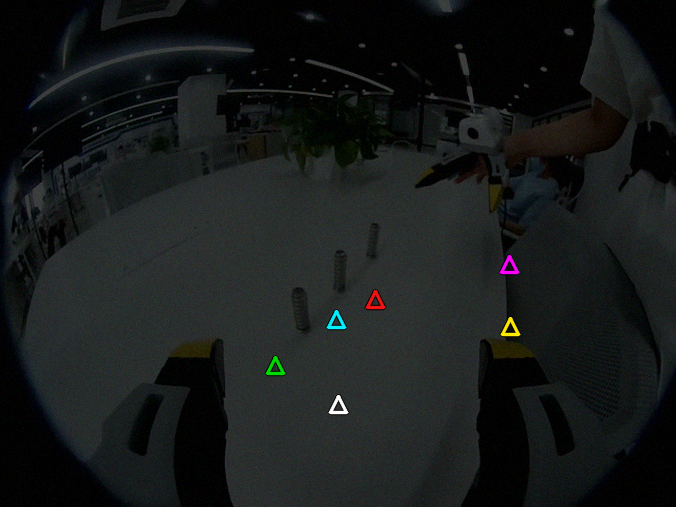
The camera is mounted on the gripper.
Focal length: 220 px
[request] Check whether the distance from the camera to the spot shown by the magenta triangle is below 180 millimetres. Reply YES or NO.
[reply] NO
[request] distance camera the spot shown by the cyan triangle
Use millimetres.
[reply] 253 millimetres or so.
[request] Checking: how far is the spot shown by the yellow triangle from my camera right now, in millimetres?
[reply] About 263 millimetres from the camera.
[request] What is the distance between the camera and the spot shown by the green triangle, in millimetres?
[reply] 194 millimetres, roughly.
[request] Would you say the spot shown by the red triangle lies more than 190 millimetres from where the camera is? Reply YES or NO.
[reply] YES
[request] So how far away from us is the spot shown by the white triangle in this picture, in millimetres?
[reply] 165 millimetres.
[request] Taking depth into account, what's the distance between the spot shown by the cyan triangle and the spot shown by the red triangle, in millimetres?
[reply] About 61 millimetres apart.
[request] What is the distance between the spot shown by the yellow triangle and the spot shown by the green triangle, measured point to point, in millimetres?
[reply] About 334 millimetres apart.
